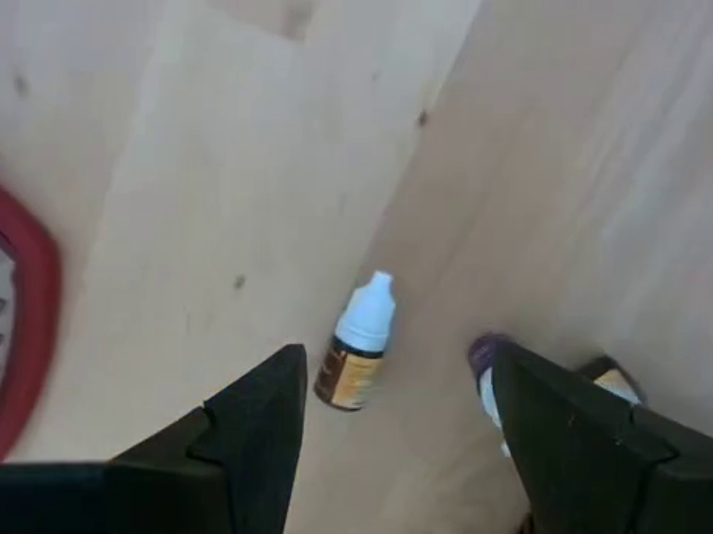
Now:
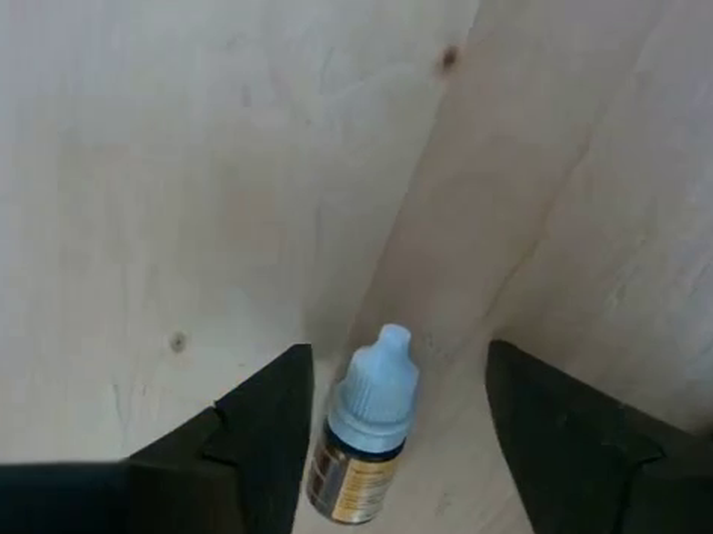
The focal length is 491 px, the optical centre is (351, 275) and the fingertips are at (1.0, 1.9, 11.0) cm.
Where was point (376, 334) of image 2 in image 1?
[370, 278]
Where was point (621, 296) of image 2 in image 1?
[521, 264]
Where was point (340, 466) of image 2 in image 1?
[341, 361]
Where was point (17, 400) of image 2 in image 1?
[118, 318]
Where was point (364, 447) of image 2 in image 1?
[359, 346]
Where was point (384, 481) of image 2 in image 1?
[372, 375]
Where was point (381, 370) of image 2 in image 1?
[372, 302]
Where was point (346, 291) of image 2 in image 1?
[353, 251]
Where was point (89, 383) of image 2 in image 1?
[173, 308]
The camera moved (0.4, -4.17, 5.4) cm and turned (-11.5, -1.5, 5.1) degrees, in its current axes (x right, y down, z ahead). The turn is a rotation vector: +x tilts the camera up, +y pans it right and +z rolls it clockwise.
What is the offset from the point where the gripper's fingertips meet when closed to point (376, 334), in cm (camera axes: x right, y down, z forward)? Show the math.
Match in image 1: (370, 278)
Lens distortion: small
Corrected for the turn = (370, 278) rotated by (11.5, 1.5, -5.1) degrees = (379, 176)
Disparity in y = 176 - 334 = -158 px
Pixels from centre = 176 - 275 = -99 px
Depth = (focal length * move down - pixels from centre * move ahead) / disparity = (491 * (-4.17) - (-99) * 5.4) / (-158) = (-2047.47 - (-534.6)) / (-158) = -1512.87 / (-158) = 9.6 cm
Right of the camera = (x - centre x) * depth / focal length = (376 - 351) * 9.6 / 491 = 0.5 cm
Down from the camera = (y - centre y) * depth / focal length = (334 - 275) * 9.6 / 491 = 1.2 cm
From the fingertips = (right, down, depth) - fingertips = (0.5, 1.2, 9.6) - (1.0, 1.9, 11.0) = (-0.5, -0.7, -1.4) cm
If I closed now, would that point be between the fingertips? maybe
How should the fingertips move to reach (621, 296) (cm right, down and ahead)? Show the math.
Match in image 1: (521, 264)
Lens distortion: small
Corrected for the turn = (521, 264) rotated by (11.5, 1.5, -5.1) degrees = (534, 147)
Disparity in y = 147 - 296 = -149 px
Pixels from centre = 147 - 275 = -128 px
Depth = (focal length * move down - pixels from centre * move ahead) / disparity = (491 * (-4.17) - (-128) * 5.4) / (-149) = (-2047.47 - (-691.2)) / (-149) = -1356.27 / (-149) = 9.1 cm
Right of the camera = (x - centre x) * depth / focal length = (621 - 351) * 9.1 / 491 = 5.0 cm
Down from the camera = (y - centre y) * depth / focal length = (296 - 275) * 9.1 / 491 = 0.4 cm
From the fingertips = (right, down, depth) - fingertips = (5.0, 0.4, 9.1) - (1.0, 1.9, 11.0) = (4.0, -1.5, -1.9) cm
If I closed now, would that point be between the fingertips? no
